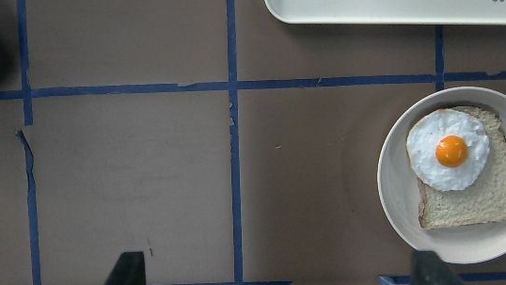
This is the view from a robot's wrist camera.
Query: With respect to the gripper's fingertips, which is farther: the fried egg or the plate at (477,243)?
Result: plate
Query: Toward which side of the photo does the bread have to be moved to sit in line with the gripper?
Result: left
Query: The fried egg is the goal: which vertical direction on screen gets the bread there?
Result: up
